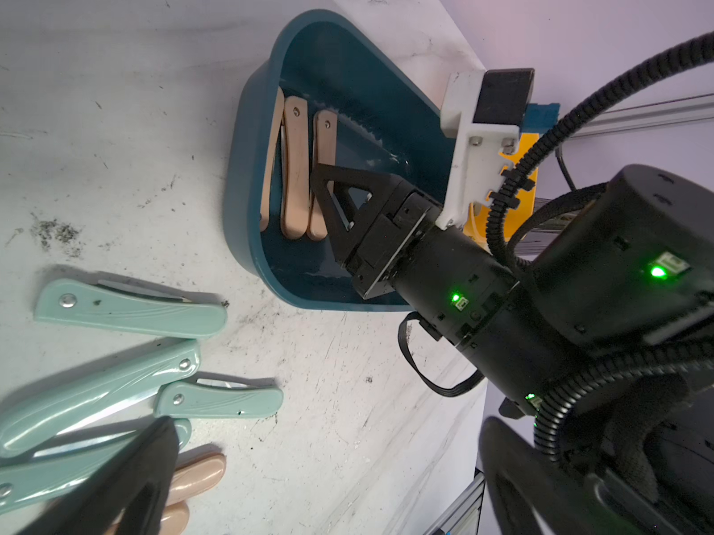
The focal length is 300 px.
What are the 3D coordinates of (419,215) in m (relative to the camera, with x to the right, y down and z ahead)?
(0.034, -0.028, 0.175)

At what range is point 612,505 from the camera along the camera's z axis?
14.1 cm

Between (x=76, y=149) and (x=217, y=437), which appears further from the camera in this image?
(x=217, y=437)

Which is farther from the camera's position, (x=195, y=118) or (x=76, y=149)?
(x=195, y=118)

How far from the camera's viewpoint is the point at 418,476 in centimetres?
47.5

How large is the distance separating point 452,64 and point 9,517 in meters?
0.545

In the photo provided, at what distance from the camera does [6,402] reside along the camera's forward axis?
0.132 m

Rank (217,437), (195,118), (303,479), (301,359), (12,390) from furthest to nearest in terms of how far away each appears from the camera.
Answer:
(303,479), (301,359), (217,437), (195,118), (12,390)

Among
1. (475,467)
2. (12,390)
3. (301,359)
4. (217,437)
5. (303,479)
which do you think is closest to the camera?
(12,390)

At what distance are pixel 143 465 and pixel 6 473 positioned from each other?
0.437 ft

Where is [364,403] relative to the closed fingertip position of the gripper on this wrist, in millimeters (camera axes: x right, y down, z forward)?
(15, 97, 255)

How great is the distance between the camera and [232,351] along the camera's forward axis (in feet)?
0.719

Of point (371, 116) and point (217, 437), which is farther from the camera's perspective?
point (371, 116)

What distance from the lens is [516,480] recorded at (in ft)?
0.270

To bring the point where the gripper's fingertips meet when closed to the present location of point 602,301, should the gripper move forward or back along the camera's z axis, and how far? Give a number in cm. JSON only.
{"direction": "forward", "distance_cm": 3.5}

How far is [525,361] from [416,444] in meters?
0.359

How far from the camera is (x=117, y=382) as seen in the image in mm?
158

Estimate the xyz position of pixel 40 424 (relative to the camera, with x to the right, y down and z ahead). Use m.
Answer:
(-0.157, 0.073, 0.136)

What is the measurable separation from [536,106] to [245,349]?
24.1cm

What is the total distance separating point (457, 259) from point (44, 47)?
0.761ft

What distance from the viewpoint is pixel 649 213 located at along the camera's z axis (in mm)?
114

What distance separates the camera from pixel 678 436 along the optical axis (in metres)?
0.146

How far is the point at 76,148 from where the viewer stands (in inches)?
5.53

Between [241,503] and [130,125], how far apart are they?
0.887 ft

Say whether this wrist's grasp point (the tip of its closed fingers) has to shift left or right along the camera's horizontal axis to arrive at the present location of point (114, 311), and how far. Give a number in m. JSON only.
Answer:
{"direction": "left", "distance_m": 0.124}

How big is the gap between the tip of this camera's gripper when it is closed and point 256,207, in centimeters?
10.5

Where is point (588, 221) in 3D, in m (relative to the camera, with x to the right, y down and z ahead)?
(0.094, -0.018, 0.132)
